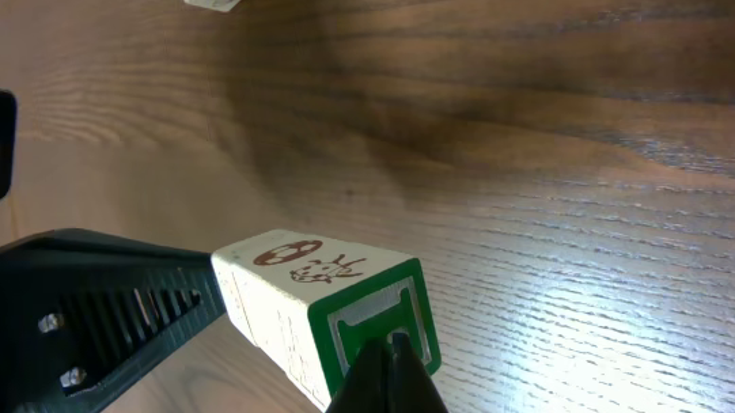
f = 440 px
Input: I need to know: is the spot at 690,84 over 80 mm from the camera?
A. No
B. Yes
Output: B.
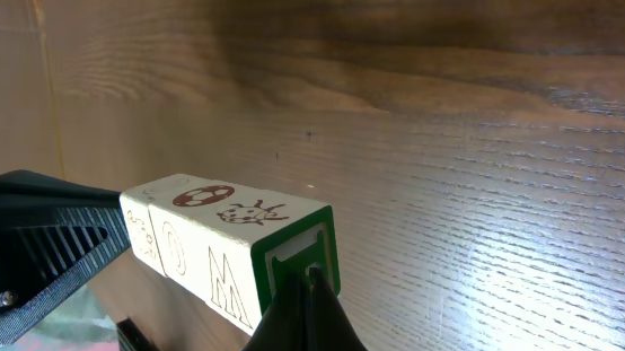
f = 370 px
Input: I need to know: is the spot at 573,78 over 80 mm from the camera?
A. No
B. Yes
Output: B.
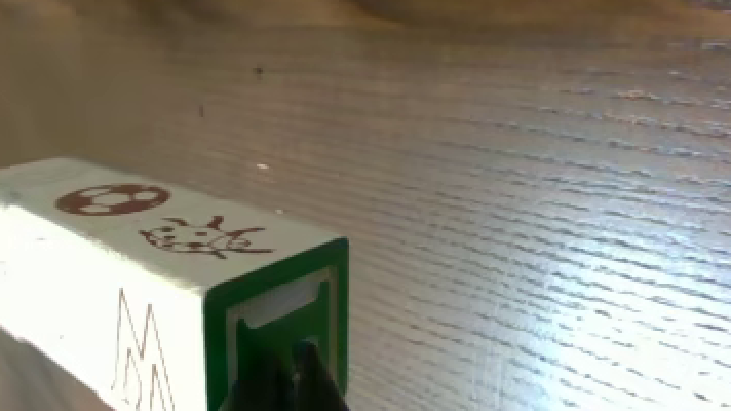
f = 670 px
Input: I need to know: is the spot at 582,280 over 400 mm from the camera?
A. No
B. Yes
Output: A.
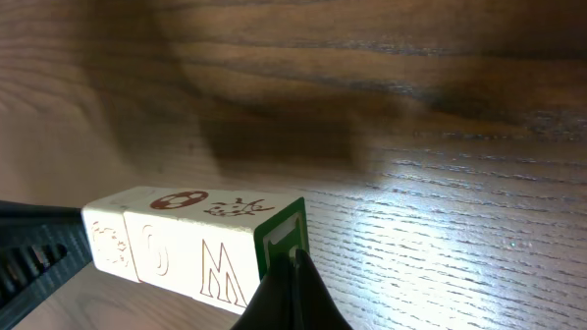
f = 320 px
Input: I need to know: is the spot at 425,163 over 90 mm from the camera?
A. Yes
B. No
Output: A.
